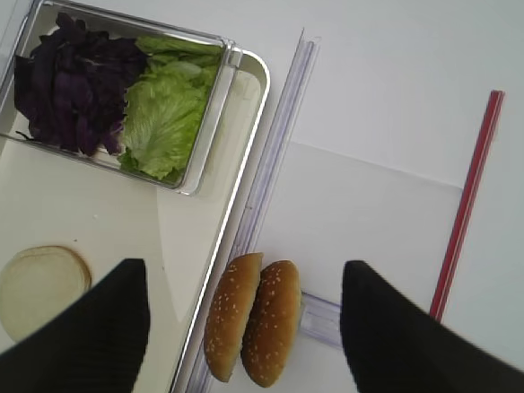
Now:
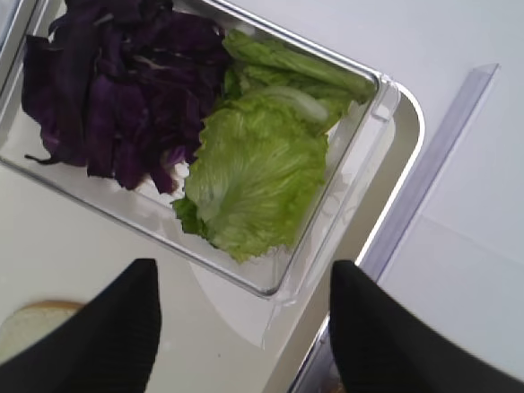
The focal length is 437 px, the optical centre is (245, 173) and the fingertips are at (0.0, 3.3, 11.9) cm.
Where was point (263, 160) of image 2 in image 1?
[168, 109]
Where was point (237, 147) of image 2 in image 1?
[151, 105]
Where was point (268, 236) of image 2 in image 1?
[177, 158]
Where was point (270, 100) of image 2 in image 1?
[165, 69]
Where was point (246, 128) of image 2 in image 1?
[155, 91]
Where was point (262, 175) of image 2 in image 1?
[168, 118]
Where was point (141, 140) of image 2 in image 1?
[89, 112]
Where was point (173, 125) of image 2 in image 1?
[113, 104]
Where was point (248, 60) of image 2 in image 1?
[151, 51]
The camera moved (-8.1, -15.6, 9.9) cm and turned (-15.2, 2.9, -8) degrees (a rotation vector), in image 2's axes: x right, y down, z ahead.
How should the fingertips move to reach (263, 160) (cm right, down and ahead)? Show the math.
In image 1: (168, 109)
Lens distortion: small
Corrected for the turn = (168, 109) rotated by (15.2, -2.9, 8) degrees = (157, -31)
Shift in y = -31 - 160 = -191 px
Pixels from centre = -31 - 173 = -204 px
Depth = (focal length × move down - pixels from centre × move ahead) / shift = (437 × (-15.6) - (-204) × 9.9) / (-191) = (-6817.2 - (-2019.6)) / (-191) = -4797.6 / (-191) = 25.1 cm
Right of the camera = (x - centre x) × depth / focal length = (263 - 245) × 25.1 / 437 = 1.0 cm
Down from the camera = (y - centre y) × depth / focal length = (160 - 173) × 25.1 / 437 = -0.7 cm
From the fingertips = (right, down, depth) - fingertips = (1.0, -0.7, 25.1) - (0.0, 3.3, 11.9) = (1.0, -4.0, 13.2) cm
Between the fingers? no
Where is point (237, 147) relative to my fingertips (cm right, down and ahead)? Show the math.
In image 1: (151, 105)
Lens distortion: small
Corrected for the turn = (151, 105) rotated by (15.2, -2.9, 8) degrees = (138, -39)
Shift in y = -39 - 147 = -186 px
Pixels from centre = -39 - 173 = -212 px
Depth = (focal length × move down - pixels from centre × move ahead) / shift = (437 × (-15.6) - (-212) × 9.9) / (-186) = (-6817.2 - (-2098.8)) / (-186) = -4718.4 / (-186) = 25.4 cm
Right of the camera = (x - centre x) × depth / focal length = (237 - 245) × 25.4 / 437 = -0.5 cm
Down from the camera = (y - centre y) × depth / focal length = (147 - 173) × 25.4 / 437 = -1.5 cm
From the fingertips = (right, down, depth) - fingertips = (-0.5, -1.5, 25.4) - (0.0, 3.3, 11.9) = (-0.5, -4.8, 13.5) cm
Between the fingers? no
